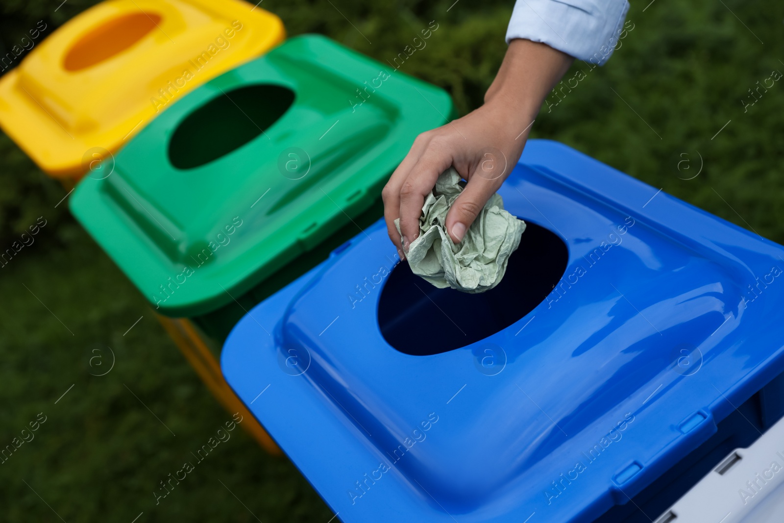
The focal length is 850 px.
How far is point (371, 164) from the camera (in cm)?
84.7
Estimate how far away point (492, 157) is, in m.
0.66
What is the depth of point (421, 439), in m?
0.60
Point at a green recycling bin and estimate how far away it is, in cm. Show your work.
Pixel: (255, 176)
Edges: (117, 261), (415, 79)
Size in pixels = √((415 − 117)² + (261 − 79)²) = 349 px
Actual size ≈ 35.6 cm
Depth = focal length × actual size ÷ size in pixels = 850 × 35.6 ÷ 349 = 86.7 cm
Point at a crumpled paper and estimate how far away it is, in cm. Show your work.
Pixel: (474, 246)
Edges: (396, 219), (507, 260)
Size in pixels = √((507 − 396)² + (260 − 219)²) = 118 px
Actual size ≈ 9.1 cm
Depth = focal length × actual size ÷ size in pixels = 850 × 9.1 ÷ 118 = 65.6 cm
